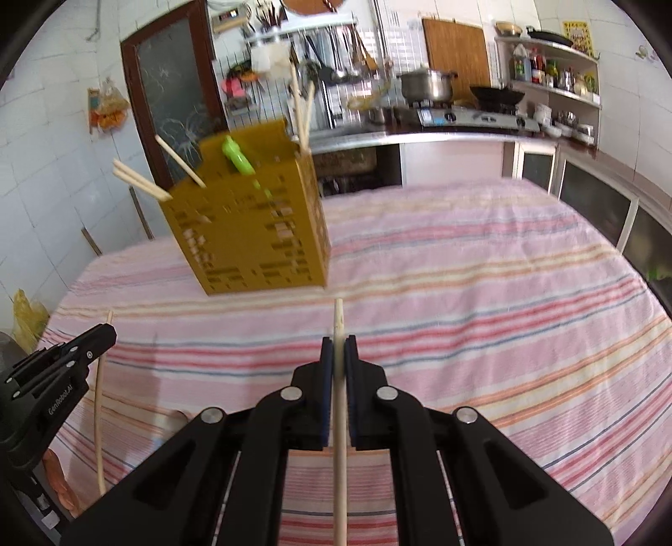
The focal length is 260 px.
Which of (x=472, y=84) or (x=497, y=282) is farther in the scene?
(x=472, y=84)

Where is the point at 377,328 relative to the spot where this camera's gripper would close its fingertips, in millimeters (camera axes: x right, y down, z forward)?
(32, 6, 78)

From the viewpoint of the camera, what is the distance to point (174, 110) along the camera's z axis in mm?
1104

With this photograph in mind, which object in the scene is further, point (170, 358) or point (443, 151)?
point (443, 151)

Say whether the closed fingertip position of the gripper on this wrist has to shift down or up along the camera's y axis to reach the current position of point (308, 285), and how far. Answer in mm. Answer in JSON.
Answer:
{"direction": "up", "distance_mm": 27}

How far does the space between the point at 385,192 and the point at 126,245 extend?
5.677 feet

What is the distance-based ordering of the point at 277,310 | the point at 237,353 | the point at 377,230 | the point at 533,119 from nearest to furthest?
the point at 237,353
the point at 277,310
the point at 377,230
the point at 533,119

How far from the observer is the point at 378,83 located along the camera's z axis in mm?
1122

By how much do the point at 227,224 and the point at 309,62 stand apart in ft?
4.138

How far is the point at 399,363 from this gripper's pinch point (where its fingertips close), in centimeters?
7.3

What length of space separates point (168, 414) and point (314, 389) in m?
0.182

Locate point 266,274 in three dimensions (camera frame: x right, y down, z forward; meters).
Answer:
(-0.072, -0.001, 0.259)

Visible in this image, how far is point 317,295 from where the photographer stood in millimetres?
253

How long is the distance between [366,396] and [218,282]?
9.58 inches

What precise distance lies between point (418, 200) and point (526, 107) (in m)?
1.760

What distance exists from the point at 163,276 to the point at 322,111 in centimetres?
123.2

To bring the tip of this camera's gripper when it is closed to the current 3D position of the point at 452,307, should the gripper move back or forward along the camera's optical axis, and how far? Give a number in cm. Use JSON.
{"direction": "forward", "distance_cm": 7.8}

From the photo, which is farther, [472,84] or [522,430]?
[472,84]

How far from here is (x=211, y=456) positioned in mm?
45

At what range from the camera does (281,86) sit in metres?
1.110

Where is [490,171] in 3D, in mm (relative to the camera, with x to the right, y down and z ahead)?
(728, -495, 1000)

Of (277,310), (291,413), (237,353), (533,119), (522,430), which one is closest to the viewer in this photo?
(291,413)

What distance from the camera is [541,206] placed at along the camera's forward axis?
0.997 feet

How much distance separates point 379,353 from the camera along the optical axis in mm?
189

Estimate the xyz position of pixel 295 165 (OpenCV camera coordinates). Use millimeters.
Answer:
(-32, -87, 189)

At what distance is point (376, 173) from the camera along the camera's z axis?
106.4cm

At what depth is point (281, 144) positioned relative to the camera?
245 millimetres
